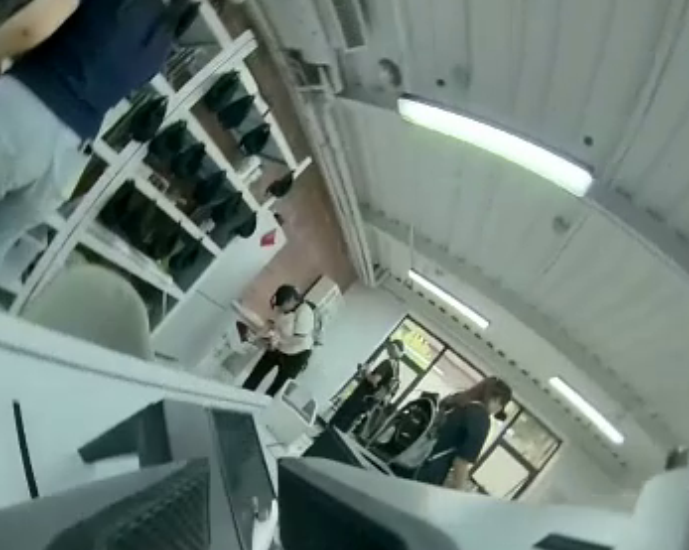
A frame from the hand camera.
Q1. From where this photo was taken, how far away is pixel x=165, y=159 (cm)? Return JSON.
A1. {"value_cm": 143.2}

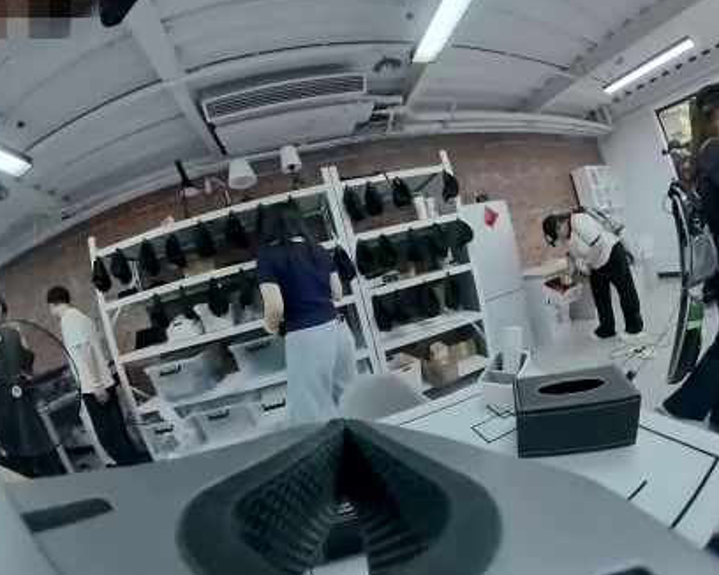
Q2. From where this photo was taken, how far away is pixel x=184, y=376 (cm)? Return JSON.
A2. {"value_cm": 173.3}

